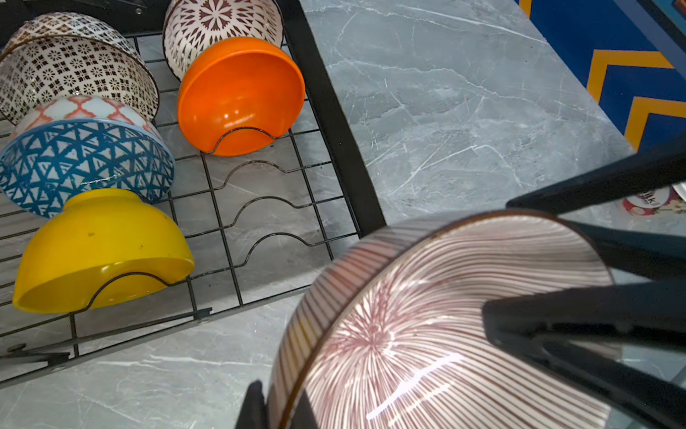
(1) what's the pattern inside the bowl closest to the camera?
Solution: thin lines radiating from the center
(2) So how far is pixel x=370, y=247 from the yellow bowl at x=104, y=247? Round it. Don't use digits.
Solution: Sixteen centimetres
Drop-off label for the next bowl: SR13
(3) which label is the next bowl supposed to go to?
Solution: The next bowl goes to SR13.
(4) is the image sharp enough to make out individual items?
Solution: Yes, it's clear enough to make out individual items.
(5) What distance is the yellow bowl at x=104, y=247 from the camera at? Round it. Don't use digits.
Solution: Seventeen centimetres
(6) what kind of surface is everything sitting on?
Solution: A grey, marble-look surface with pale veins.
